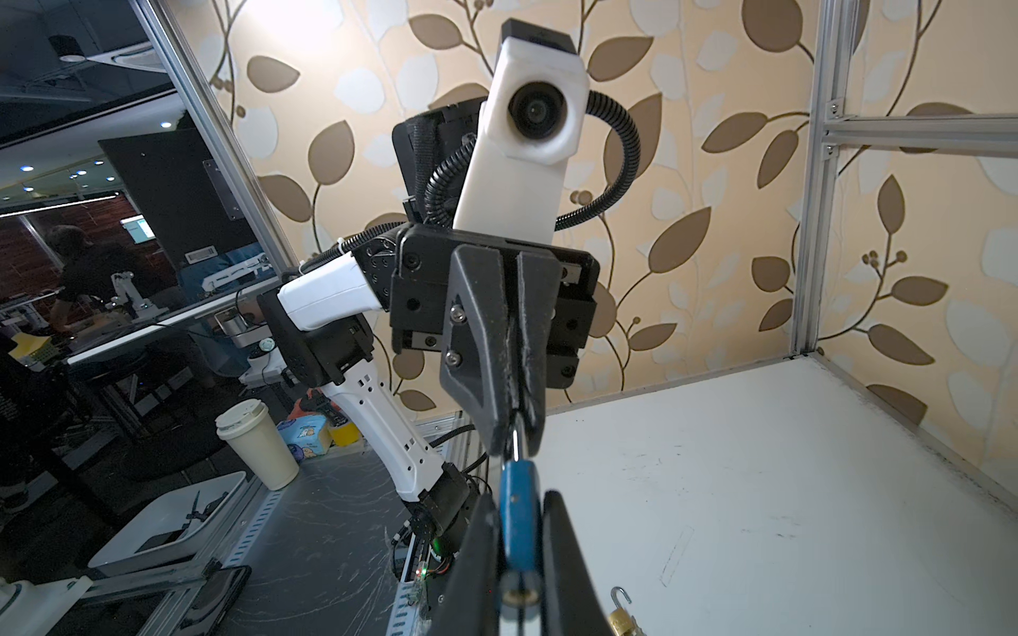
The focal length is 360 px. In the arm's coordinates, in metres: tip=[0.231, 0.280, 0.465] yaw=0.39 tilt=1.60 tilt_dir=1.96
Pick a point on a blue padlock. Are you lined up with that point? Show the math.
Blue padlock: at (517, 517)
Where the gripper would land if it went straight down: (518, 513)
Error right in the picture ≈ 0.003 m
Error up in the picture ≈ -0.010 m
Picture right, in the arm's axes = (cos(yaw), sin(yaw)) = (cos(0.39), sin(0.39)) = (0.925, 0.380)
Picture up, in the arm's axes = (-sin(yaw), cos(yaw)) = (-0.380, 0.925)
Move = error right · picture right + error up · picture up = 0.003 · (0.925, 0.380) + (-0.010) · (-0.380, 0.925) = (0.007, -0.008) m
New position = tip + move = (0.231, 0.280) + (0.007, -0.008) = (0.238, 0.272) m
Length of the move = √(0.007² + (-0.008)²) = 0.011 m
Lined up (within 0.02 m)? 0.011 < 0.02, so yes
